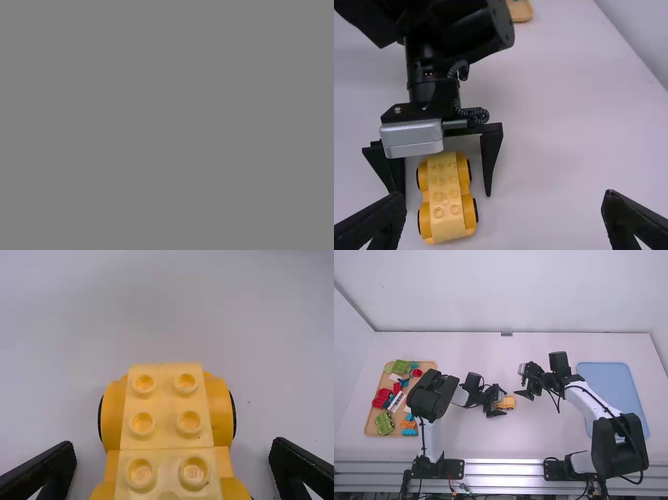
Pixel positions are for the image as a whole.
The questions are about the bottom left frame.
Question: Estimate the distance from the fingertips to the yellow car at (167,406). Report lengths in centimeters. Round it. Just the number.
Answer: 3

